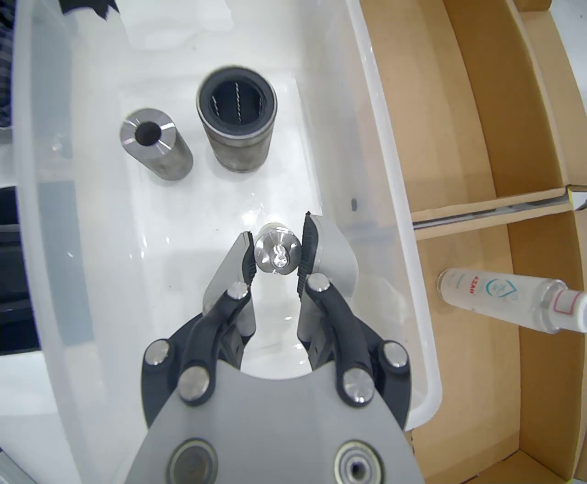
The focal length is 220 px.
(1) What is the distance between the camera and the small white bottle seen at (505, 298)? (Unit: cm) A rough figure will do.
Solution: 16
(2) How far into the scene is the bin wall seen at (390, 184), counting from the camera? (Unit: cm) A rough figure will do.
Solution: 12
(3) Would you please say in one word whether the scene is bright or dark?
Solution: Bright
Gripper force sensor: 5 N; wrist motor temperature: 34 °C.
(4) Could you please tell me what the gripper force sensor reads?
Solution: The gripper force sensor reads 5 N.
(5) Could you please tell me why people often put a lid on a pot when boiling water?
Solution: A lid keeps heat and steam in, so the water boils faster and uses less energy.
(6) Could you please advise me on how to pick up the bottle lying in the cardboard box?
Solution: Please grip it gently around the middle of its body so that it isn't squeezed or dropped.
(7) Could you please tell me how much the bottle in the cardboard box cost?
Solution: I'm sorry, but the photo can't tell me what the bottle cost.
